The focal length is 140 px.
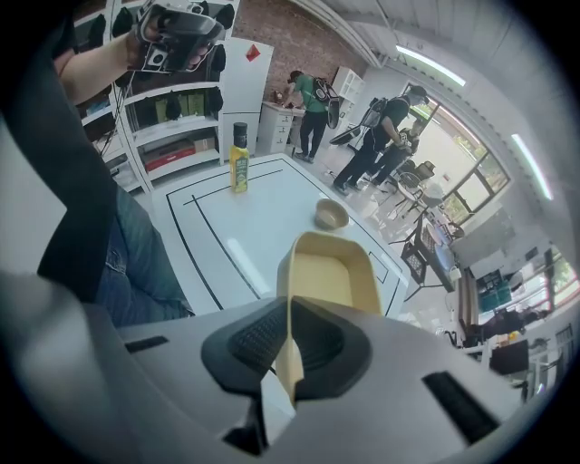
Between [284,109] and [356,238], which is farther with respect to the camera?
[284,109]

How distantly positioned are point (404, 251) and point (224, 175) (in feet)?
5.60

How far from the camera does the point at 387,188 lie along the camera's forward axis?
9.090 feet

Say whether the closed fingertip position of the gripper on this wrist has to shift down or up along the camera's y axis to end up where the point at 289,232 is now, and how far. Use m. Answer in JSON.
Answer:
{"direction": "up", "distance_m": 0.042}

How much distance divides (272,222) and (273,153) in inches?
90.80

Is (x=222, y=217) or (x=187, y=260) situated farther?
(x=222, y=217)

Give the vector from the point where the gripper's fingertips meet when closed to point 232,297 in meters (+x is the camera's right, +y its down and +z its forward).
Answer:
(-0.113, 0.093, 0.153)

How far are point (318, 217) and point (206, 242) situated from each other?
1.030 ft

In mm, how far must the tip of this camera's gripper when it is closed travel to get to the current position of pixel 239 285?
211

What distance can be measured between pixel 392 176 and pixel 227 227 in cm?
421.9

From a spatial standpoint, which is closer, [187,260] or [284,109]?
[187,260]

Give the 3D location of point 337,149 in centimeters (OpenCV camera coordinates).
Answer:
(131.0, -215.0, 326.5)

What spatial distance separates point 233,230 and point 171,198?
0.784 feet

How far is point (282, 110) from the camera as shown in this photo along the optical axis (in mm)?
1657

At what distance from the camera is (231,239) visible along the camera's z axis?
0.33 metres

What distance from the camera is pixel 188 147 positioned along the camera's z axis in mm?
1325

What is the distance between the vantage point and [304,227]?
0.42 m

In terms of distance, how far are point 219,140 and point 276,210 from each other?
159.3 centimetres

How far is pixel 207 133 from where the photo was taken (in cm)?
148.2

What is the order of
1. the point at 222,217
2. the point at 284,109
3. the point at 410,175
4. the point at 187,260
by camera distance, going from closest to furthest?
the point at 187,260
the point at 222,217
the point at 284,109
the point at 410,175

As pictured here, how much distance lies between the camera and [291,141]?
257.5 centimetres

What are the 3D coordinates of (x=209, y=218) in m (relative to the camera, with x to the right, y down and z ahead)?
(-0.219, -0.027, 0.347)

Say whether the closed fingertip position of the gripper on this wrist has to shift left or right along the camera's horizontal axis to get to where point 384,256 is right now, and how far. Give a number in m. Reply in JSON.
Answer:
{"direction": "right", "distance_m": 0.358}

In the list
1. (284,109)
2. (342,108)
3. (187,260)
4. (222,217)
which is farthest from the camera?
(342,108)

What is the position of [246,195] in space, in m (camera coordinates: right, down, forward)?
(-0.140, -0.110, 0.429)

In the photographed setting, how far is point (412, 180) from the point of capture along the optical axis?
7.877 ft

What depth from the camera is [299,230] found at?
403 mm
